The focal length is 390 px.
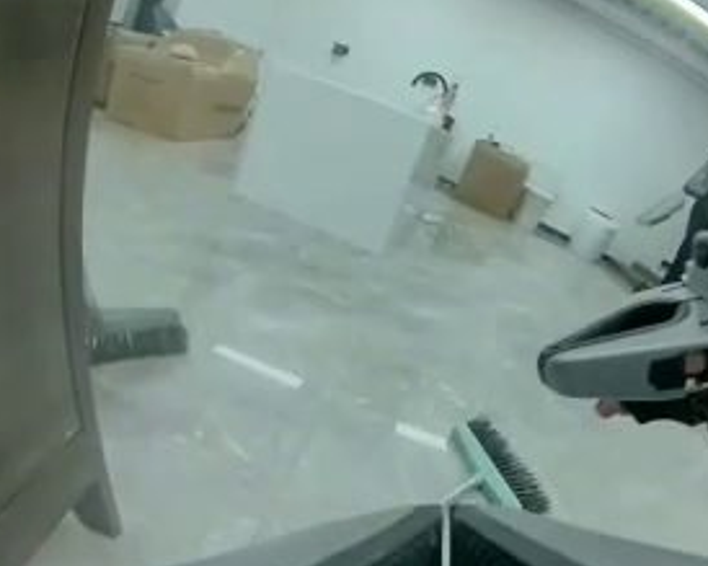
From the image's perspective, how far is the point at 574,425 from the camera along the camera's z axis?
0.932 meters

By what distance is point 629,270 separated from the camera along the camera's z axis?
385.5cm

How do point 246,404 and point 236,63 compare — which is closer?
point 246,404

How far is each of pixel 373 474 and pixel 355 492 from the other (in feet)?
0.184

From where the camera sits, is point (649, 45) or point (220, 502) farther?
point (649, 45)

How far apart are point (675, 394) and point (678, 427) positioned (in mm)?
1484

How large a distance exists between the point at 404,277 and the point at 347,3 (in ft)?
13.753

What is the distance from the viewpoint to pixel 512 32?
3.716 metres

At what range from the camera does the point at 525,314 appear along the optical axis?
5.270 ft

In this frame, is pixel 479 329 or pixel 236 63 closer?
pixel 479 329

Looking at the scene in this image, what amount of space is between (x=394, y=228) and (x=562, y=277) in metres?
1.551

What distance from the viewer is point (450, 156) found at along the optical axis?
172.98 inches

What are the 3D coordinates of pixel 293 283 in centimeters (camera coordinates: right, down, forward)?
(-18.2, -0.1, 118.7)

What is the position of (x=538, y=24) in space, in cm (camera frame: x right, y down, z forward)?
(190.2, -294.3, 359.6)

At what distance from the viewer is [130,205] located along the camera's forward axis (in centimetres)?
131.7

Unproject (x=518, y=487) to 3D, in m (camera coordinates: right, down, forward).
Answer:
(0.299, 0.392, 0.636)

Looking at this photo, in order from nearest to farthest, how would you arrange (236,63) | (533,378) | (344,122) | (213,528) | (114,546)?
1. (114,546)
2. (213,528)
3. (533,378)
4. (344,122)
5. (236,63)

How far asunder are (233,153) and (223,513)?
231.7 centimetres

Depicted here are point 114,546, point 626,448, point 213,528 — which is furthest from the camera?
point 626,448

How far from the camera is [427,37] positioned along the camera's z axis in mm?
4019

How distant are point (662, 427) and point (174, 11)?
4757 millimetres

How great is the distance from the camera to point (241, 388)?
2.422 ft

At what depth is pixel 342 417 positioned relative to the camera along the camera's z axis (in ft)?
2.449
